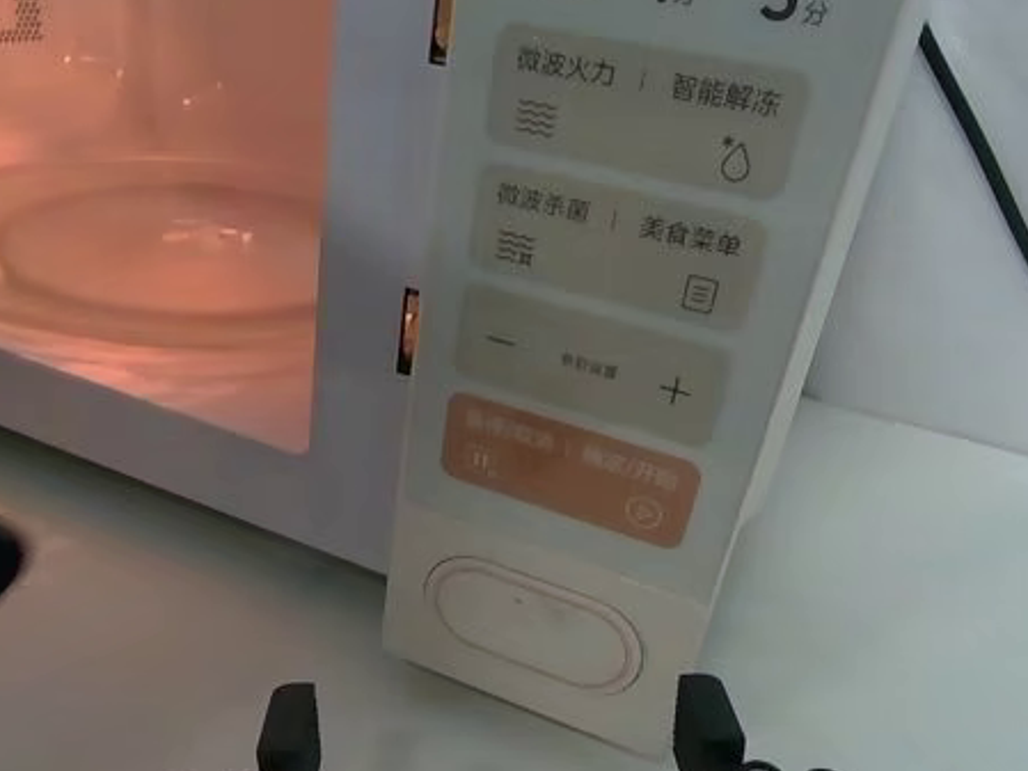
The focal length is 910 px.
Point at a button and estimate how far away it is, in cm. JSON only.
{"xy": [536, 625], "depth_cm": 22.7}
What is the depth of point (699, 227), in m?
0.17
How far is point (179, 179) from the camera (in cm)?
54.0
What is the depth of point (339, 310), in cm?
21.4
